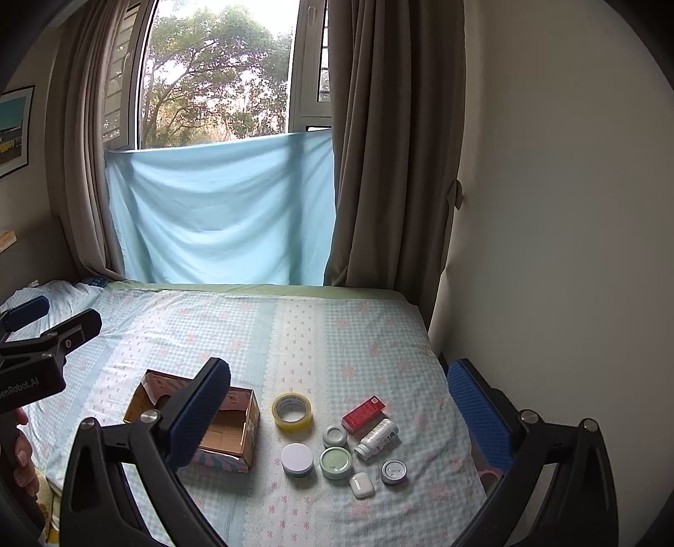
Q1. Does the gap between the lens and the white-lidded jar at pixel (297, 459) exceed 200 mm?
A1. yep

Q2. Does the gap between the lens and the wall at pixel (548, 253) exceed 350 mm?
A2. yep

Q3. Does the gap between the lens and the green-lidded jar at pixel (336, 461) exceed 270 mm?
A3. yep

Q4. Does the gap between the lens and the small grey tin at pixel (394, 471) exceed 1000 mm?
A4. nope

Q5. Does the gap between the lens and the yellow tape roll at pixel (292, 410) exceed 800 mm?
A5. nope

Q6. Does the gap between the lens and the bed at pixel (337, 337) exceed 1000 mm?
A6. nope

